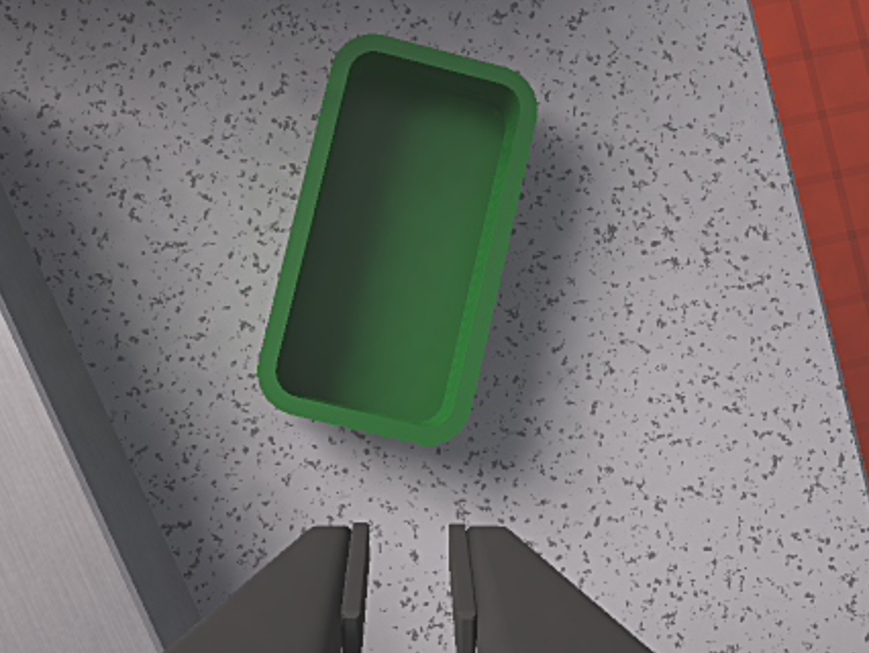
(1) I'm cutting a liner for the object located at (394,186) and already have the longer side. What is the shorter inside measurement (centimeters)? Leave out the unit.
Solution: 3.1
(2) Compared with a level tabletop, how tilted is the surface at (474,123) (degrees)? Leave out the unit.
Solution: 0
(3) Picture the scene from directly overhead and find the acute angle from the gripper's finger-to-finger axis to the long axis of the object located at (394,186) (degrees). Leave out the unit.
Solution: 77
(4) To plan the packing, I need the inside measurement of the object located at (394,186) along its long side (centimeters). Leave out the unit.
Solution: 6.1
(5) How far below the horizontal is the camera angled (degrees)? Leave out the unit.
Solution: 83
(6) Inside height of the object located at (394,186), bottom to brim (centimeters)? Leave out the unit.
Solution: 1.3
